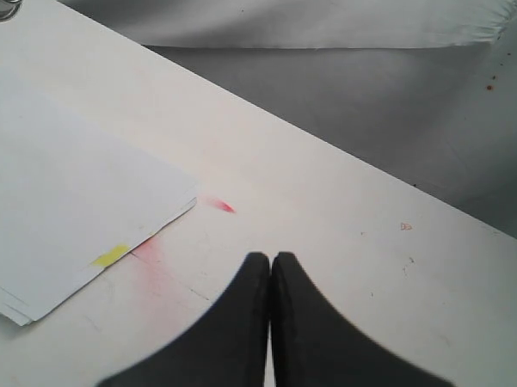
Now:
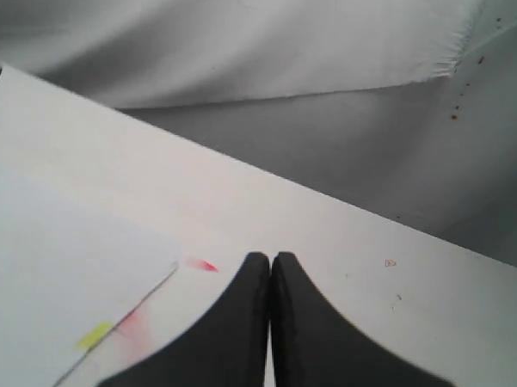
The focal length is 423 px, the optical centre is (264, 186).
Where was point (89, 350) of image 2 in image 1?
[105, 270]
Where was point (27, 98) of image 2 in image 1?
[54, 22]
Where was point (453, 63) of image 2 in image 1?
[498, 28]
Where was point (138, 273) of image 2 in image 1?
[156, 205]
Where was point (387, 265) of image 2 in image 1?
[403, 228]
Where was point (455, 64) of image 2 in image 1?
[499, 31]
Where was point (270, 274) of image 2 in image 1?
on the gripper
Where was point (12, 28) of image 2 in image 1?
out of view
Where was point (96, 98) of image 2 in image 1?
[122, 31]
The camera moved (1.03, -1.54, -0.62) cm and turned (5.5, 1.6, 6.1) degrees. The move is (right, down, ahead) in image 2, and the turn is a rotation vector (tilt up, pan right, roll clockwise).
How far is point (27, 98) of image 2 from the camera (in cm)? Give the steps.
Match in image 1: (54, 22)
Lens distortion: small
Without the rotation = (54, 22) rotated by (-5.5, -1.6, -6.1) degrees = (32, 88)
Shift in y = 88 - 98 = -10 px
Pixels from centre = 88 - 186 = -98 px
Depth = (focal length * move down - pixels from centre * move ahead) / shift = (423 * (-1.54) - (-98) * (-0.62)) / (-10) = (-651.42 - 60.76) / (-10) = -712.18 / (-10) = 71.2 cm
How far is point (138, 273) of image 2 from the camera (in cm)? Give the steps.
Match in image 1: (156, 205)
Lens distortion: small
Without the rotation = (156, 205) rotated by (-5.5, -1.6, -6.1) degrees = (147, 258)
Shift in y = 258 - 273 = -15 px
Pixels from centre = 258 - 186 = 72 px
Depth = (focal length * move down - pixels from centre * move ahead) / shift = (423 * (-1.54) - 72 * (-0.62)) / (-15) = (-651.42 - (-44.64)) / (-15) = -606.78 / (-15) = 40.5 cm
